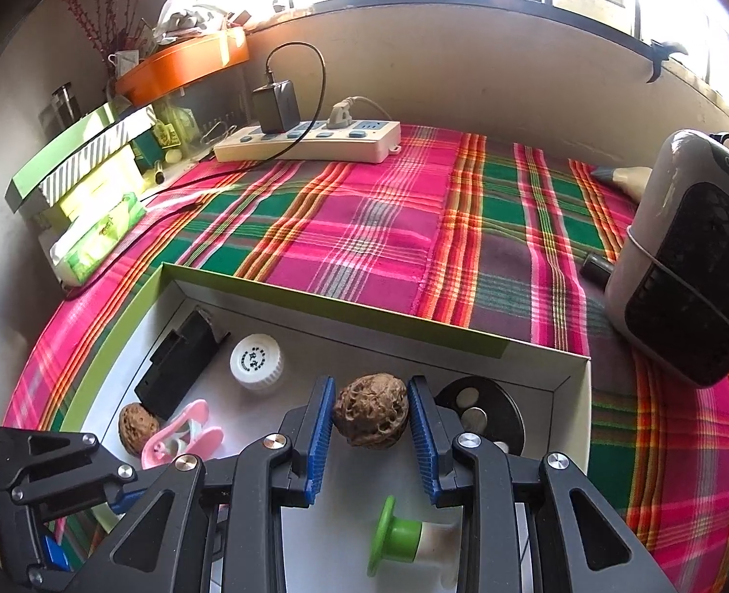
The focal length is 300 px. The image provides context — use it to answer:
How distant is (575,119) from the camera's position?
28.7 cm

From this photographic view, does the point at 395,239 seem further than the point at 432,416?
Yes

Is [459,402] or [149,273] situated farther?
[149,273]

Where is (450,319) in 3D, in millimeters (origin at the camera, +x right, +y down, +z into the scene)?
(46, 12, 156)

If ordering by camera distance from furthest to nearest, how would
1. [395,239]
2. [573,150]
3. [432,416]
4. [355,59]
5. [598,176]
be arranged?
[355,59] → [573,150] → [598,176] → [395,239] → [432,416]

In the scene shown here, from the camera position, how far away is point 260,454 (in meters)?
0.070

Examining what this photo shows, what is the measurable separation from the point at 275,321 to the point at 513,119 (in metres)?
0.420

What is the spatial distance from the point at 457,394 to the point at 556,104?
42.5cm

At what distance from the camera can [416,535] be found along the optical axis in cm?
7.3

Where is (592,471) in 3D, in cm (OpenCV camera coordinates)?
(10.7, 8.1, 9.1)

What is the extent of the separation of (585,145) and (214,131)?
61.1 cm

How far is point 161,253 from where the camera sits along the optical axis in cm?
23.2

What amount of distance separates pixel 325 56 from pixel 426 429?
535mm

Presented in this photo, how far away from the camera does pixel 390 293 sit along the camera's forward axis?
0.171 meters

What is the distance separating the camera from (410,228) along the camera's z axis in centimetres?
20.7

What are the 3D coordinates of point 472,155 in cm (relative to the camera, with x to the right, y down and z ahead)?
(11.8, -15.6, 28.9)

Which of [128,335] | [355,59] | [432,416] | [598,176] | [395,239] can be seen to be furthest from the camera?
[355,59]

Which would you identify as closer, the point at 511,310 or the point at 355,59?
the point at 511,310

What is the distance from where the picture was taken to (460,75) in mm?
329

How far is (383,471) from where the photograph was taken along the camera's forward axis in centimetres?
10.9

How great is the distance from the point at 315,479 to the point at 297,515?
0.167ft

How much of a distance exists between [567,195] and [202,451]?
1.139 ft

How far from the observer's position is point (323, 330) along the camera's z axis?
0.146m
